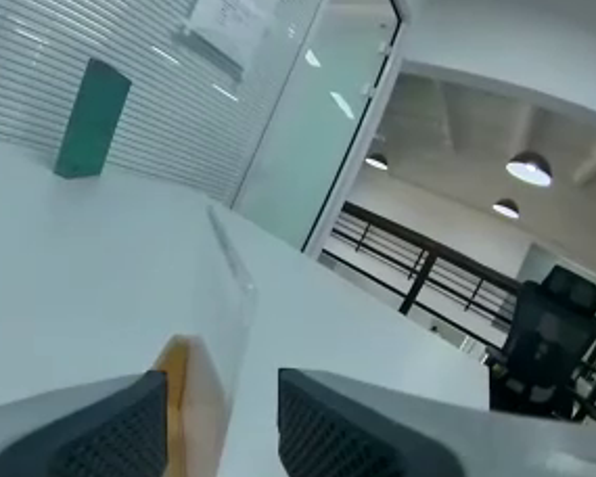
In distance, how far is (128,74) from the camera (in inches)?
29.81

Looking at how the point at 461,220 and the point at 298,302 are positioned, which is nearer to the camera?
the point at 298,302

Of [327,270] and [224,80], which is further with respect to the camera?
[224,80]

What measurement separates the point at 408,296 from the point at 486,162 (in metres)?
4.30

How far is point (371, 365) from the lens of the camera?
42.8cm

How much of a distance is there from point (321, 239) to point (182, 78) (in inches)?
60.72

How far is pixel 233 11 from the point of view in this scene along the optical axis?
0.92m

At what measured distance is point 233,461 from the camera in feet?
0.59

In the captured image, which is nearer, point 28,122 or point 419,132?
point 28,122

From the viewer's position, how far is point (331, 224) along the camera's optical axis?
88.40 inches

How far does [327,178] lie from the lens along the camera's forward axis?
6.852 ft

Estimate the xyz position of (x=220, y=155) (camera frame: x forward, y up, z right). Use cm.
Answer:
(120.0, 33.1, -30.3)

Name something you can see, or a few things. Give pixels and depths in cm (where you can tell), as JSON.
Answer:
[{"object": "green block", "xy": [90, 116], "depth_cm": 54.6}, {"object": "card", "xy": [233, 312]}]

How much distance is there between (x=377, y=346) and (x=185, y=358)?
39.9 cm

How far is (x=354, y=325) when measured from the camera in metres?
0.55

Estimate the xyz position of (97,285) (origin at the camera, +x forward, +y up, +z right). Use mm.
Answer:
(285, -53, -206)

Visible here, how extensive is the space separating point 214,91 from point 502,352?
1.79 meters

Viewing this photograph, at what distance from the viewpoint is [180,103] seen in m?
0.95
